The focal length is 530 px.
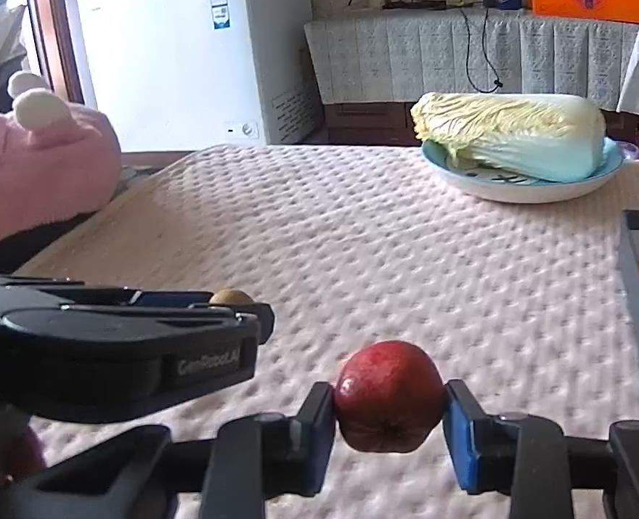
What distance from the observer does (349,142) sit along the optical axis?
6.698ft

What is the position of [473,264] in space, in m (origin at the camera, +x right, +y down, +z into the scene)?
(0.114, 0.004, 0.389)

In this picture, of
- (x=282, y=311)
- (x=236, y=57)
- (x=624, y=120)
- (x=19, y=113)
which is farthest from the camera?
(x=236, y=57)

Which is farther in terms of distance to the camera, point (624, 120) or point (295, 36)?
point (295, 36)

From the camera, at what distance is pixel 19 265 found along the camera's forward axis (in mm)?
483

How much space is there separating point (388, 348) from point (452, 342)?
0.191 m

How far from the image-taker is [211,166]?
0.659m

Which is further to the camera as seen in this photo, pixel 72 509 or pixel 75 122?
pixel 75 122

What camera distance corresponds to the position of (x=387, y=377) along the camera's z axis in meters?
0.128

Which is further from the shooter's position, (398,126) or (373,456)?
(398,126)

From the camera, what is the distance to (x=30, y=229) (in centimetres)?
48.9

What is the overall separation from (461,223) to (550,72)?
4.655 feet

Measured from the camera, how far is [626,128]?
156.7 centimetres

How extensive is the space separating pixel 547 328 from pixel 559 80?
155.8 cm

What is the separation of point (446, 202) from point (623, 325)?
223 mm

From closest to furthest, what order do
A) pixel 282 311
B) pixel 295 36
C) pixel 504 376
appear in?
pixel 504 376
pixel 282 311
pixel 295 36

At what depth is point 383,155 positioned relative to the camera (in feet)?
1.989

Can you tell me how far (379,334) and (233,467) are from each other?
26.2 centimetres

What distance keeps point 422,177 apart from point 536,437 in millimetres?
479

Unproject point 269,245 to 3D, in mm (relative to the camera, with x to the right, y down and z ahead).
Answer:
(-43, -12, 459)

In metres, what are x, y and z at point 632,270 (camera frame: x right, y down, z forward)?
(0.192, 0.007, 0.293)

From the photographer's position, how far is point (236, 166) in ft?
2.128

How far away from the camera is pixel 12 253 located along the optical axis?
1.563 ft
